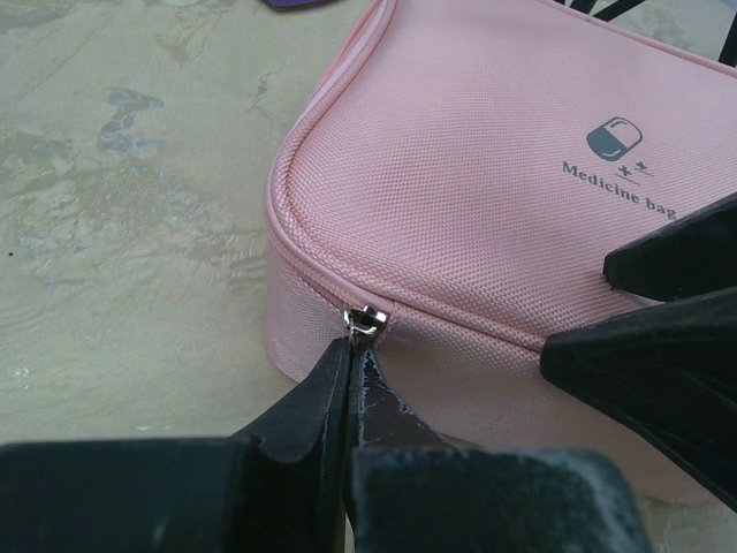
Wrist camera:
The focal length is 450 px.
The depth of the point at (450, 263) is 135 millimeters.
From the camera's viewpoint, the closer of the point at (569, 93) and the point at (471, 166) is the point at (471, 166).
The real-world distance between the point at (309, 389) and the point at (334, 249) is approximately 44 millimeters.
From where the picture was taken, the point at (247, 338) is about 208 millimeters away.
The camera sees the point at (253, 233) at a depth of 240 millimeters.
